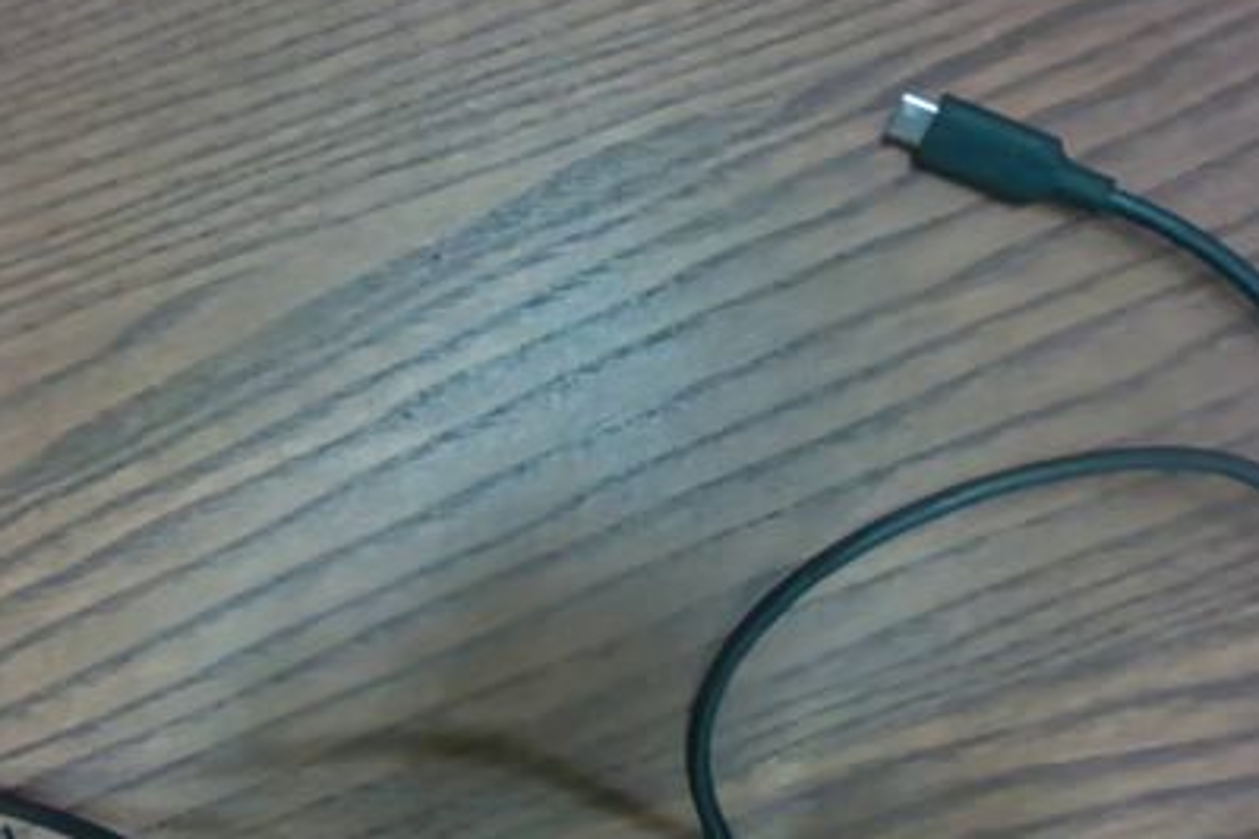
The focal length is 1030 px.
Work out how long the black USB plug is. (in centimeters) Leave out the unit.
4.1

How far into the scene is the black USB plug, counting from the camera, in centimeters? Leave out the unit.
18.5

